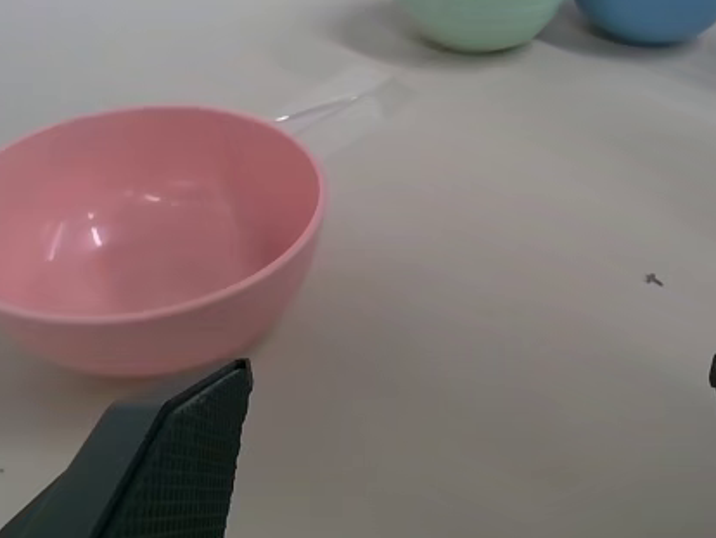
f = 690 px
Identify the one closer to the camera: pixel (697, 87) or pixel (154, 158). -> Going with pixel (154, 158).
What distance is pixel (218, 267) from the camera at? A rough figure will do. -> Approximately 30 cm.
Pixel (132, 519) — depth? A rough figure will do. -> It's 6 cm away.
Which is farther from the spot the photo was taken from, pixel (239, 97) or pixel (639, 237)? -> Pixel (239, 97) is the farther one.
Is it more than 10 cm from the camera to pixel (130, 526)? Write 1 for yes and 0 for no. -> 0
